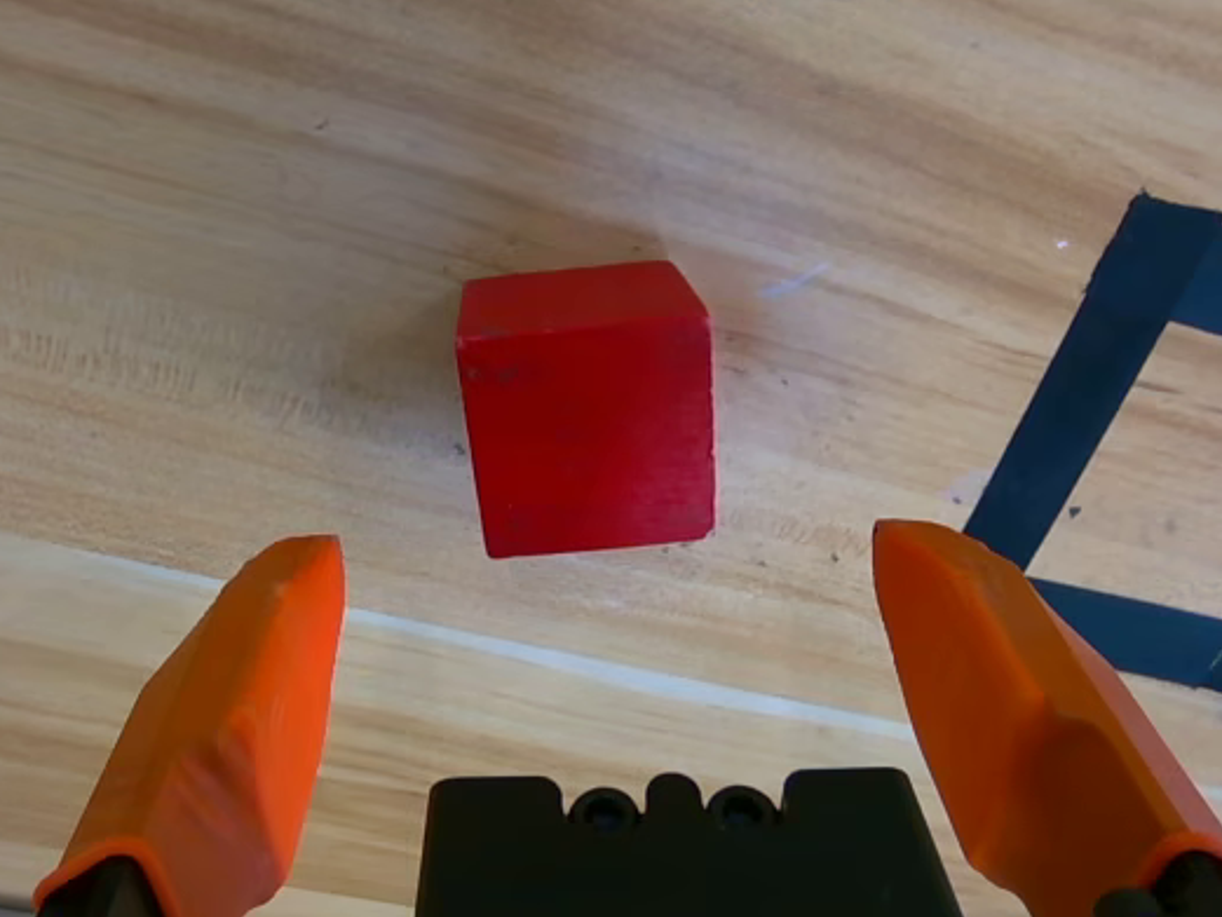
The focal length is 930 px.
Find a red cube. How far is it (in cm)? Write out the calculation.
Pixel: (585, 364)
Edges: (468, 420), (711, 397)
Span in the image = √((711 - 468)² + (420 - 397)²) = 244 px
Actual span ≈ 3.9 cm
Depth = focal length · actual span / span in the image = 930 · 3.9 / 244 = 14.9 cm
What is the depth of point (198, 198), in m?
0.168
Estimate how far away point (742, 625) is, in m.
0.216
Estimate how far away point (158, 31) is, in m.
0.156
